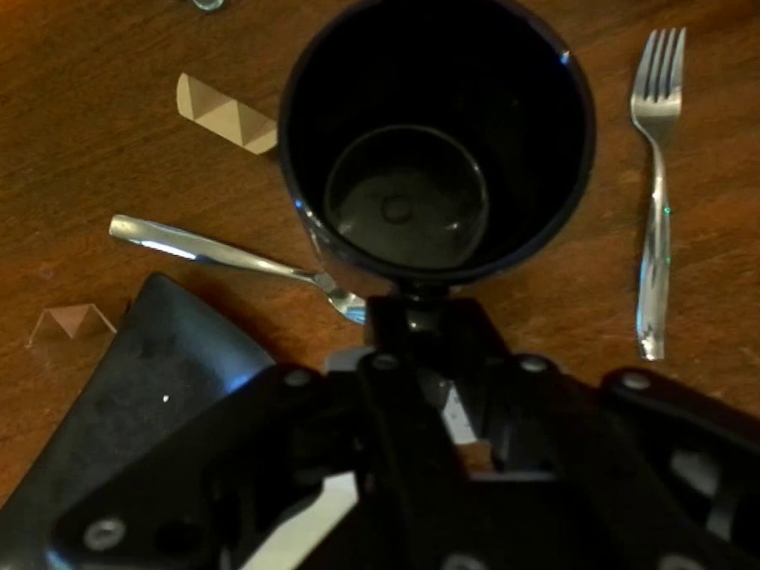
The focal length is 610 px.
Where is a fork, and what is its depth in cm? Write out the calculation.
Pixel: (657, 81)
Opposite edges: (640, 354), (660, 30)
Span in the image = √((660 - 640)² + (354 - 30)²) = 325 px
Physical span ≈ 17.7 cm
Depth = focal length × physical span / span in the image = 610 × 17.7 / 325 = 33.2 cm
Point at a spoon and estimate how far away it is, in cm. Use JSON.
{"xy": [154, 235], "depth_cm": 39.0}
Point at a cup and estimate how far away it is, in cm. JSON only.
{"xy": [439, 125], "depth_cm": 21.7}
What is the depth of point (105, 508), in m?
0.086
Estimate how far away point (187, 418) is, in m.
0.373
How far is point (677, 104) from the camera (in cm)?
33.5
